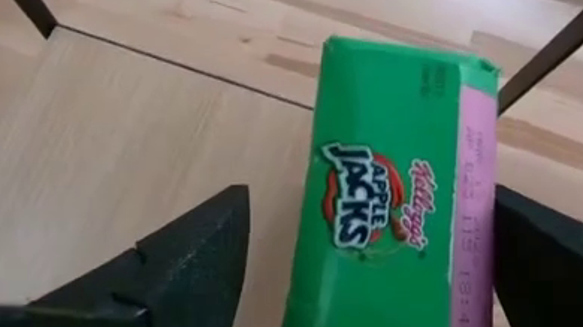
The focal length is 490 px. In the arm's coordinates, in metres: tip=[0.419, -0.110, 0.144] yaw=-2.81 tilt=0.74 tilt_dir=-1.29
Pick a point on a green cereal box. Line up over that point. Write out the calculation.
Green cereal box: pixel (396, 223)
Where the gripper would land: (371, 202)
Offset right in the image ≈ 0.002 m
Offset up in the image ≈ -0.008 m
Image right, in the arm's axes = (cos(yaw), sin(yaw)) = (cos(-2.81), sin(-2.81)) = (-0.946, -0.326)
Image up, in the arm's axes = (-sin(yaw), cos(yaw)) = (0.326, -0.946)
Move = offset right · image right + offset up · image up = 0.002 · (-0.946, -0.326) + (-0.008) · (0.326, -0.946) = (-0.005, 0.007) m
Target = tip + move = (0.419, -0.110) + (-0.005, 0.007) = (0.414, -0.103) m
Distance to move = √((-0.005)² + 0.007²) = 0.009 m
Lined up to begin with (within 0.02 m)? 0.009 < 0.02, so yes
